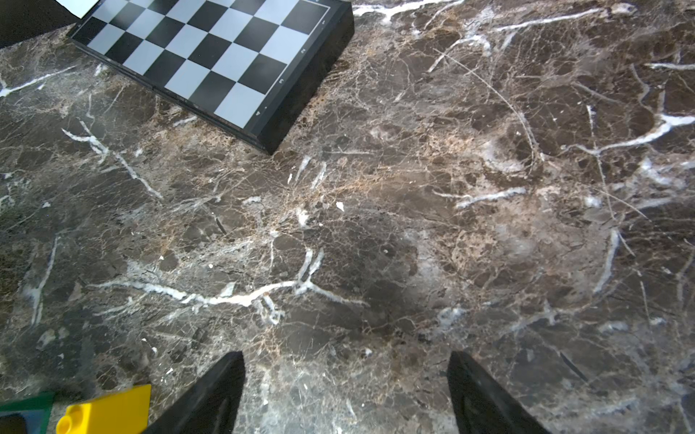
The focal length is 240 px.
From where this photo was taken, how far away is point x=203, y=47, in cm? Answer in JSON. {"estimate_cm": 22}
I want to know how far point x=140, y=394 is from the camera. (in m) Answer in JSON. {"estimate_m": 0.16}
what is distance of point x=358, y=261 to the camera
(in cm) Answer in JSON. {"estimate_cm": 18}
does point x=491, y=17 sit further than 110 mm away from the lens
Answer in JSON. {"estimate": true}
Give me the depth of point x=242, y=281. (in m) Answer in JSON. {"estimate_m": 0.18}
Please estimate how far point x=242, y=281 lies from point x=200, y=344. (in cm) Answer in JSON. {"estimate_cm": 5}
